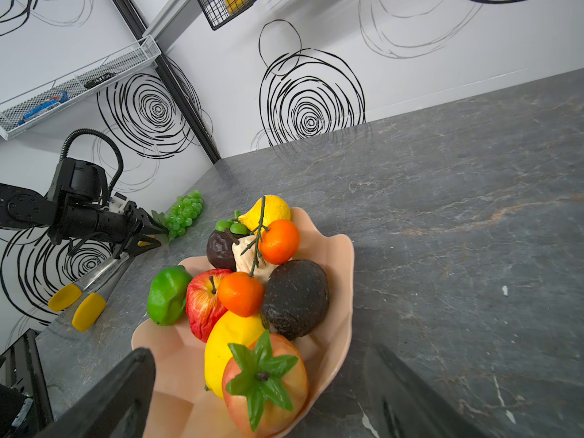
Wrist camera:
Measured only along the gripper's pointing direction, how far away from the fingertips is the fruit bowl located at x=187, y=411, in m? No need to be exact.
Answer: 0.06 m
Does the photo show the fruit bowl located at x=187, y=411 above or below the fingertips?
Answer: below
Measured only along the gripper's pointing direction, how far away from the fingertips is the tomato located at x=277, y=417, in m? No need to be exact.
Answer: 0.02 m
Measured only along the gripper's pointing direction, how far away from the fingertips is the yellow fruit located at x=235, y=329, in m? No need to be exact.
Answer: 0.09 m
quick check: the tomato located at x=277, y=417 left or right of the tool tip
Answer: right
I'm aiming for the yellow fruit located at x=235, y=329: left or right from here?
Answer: left
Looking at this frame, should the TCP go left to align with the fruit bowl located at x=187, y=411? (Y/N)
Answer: Y
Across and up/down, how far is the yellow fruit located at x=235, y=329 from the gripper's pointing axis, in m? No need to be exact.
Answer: left 0.02 m, down 0.10 m
